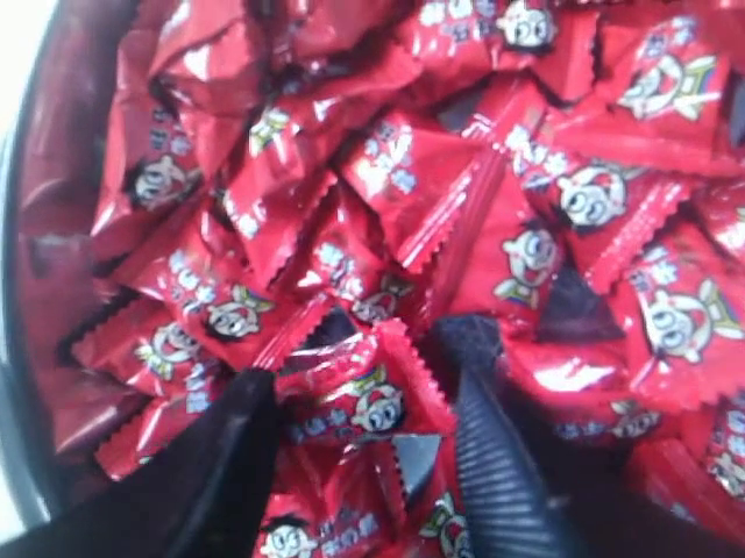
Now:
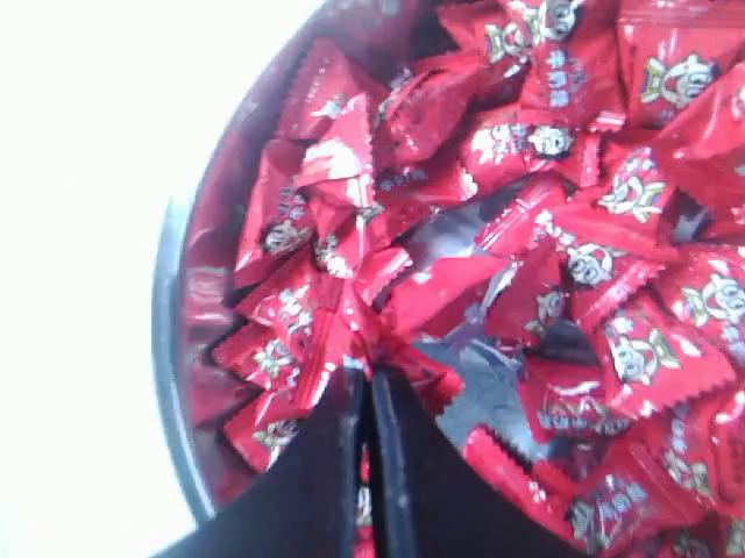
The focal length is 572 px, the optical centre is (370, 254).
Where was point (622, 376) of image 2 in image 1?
[657, 347]
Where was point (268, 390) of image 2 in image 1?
[158, 397]
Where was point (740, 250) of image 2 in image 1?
out of view
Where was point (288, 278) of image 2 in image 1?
[178, 234]
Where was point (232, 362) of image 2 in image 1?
[103, 360]
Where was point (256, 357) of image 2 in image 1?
[140, 352]
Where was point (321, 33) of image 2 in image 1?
out of view
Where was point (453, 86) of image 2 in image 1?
out of view
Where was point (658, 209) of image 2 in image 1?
[715, 95]
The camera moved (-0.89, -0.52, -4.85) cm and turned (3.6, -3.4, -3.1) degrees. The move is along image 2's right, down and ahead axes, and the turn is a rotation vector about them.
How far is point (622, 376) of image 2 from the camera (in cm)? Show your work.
Match in image 1: (657, 347)
Lens distortion: small
With the camera's turn undone = (657, 347) rotated by (-3.6, 3.4, 3.1) degrees = (698, 405)
Parallax in x = 698 - 622 = 76 px
Pixels from centre = 698 - 370 = 328 px
Depth = (focal length * move right - pixels from centre * move ahead) / parallax = (572 * (-0.89) - 328 * (-4.85)) / 76 = (-509.08 - (-1590.8)) / 76 = 1081.72 / 76 = 14.2 cm
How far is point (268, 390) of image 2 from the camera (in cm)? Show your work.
Match in image 1: (158, 397)
Lens distortion: small
With the camera's turn undone = (158, 397) rotated by (-3.6, 3.4, 3.1) degrees = (184, 422)
Parallax in x = 184 - 268 = -84 px
Pixels from centre = 184 - 370 = -186 px
Depth = (focal length * move right - pixels from centre * move ahead) / parallax = (572 * (-0.89) - (-186) * (-4.85)) / (-84) = (-509.08 - 902.1) / (-84) = -1411.18 / (-84) = 16.8 cm
